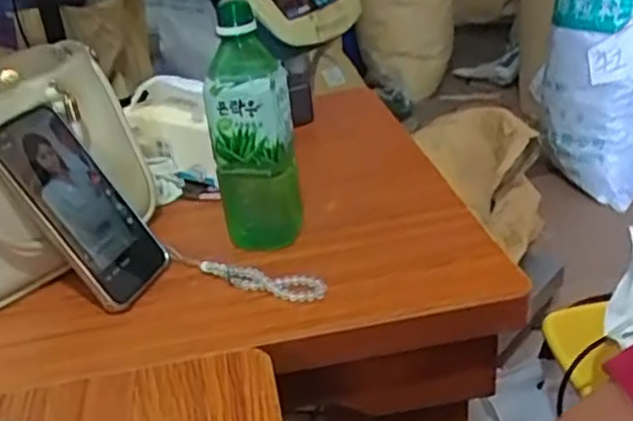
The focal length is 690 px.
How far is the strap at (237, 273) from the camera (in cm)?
56.9
